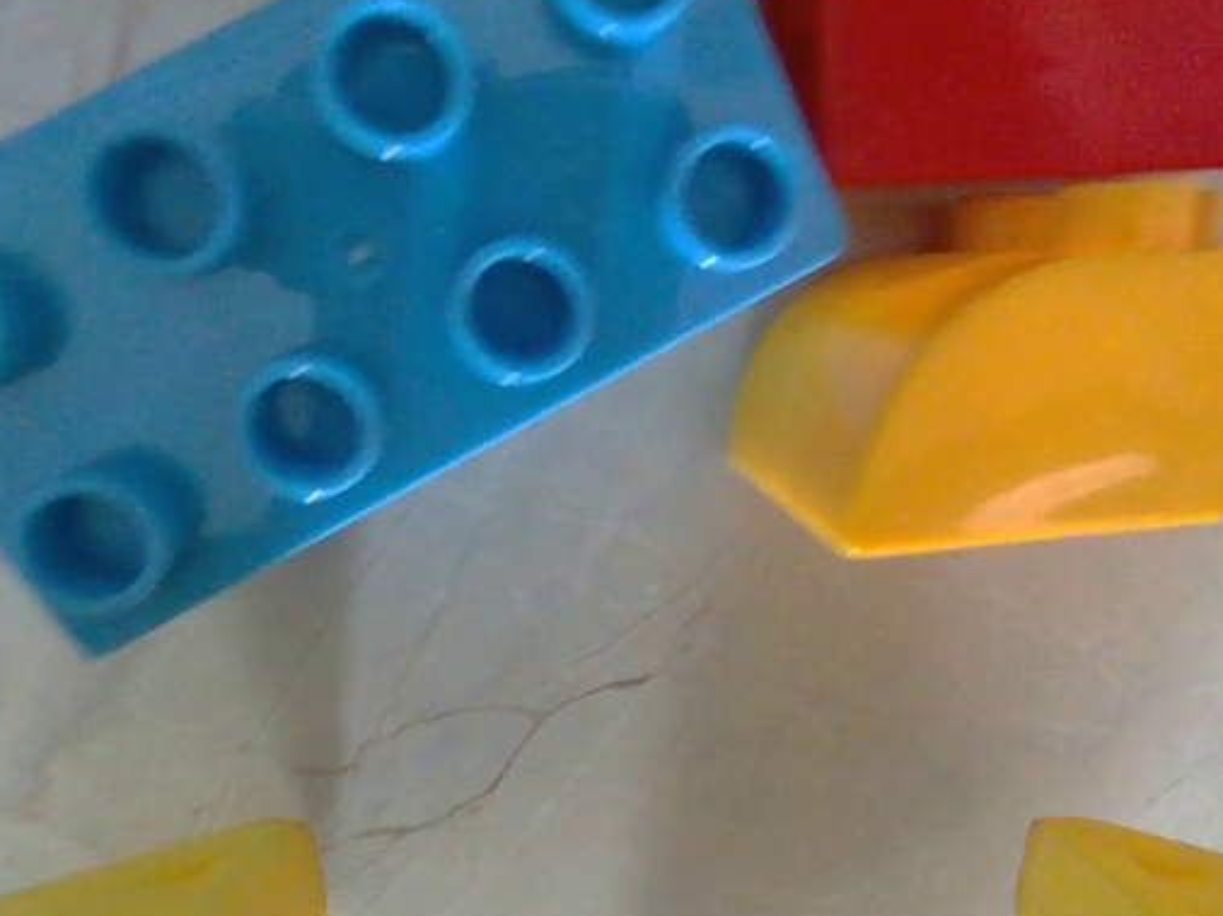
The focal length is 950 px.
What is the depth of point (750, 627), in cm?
9.7
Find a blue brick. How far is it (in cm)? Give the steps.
Location: (395, 216)
Endpoints: (232, 26), (457, 459)
Span in the image = sqrt((457 - 232)^2 + (459 - 26)^2) = 488 px
True span ≈ 3.0 cm
Distance from the camera = focal length * true span / span in the image = 950 * 3.0 / 488 = 5.8 cm
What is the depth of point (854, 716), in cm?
10.3
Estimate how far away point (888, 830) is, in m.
0.108
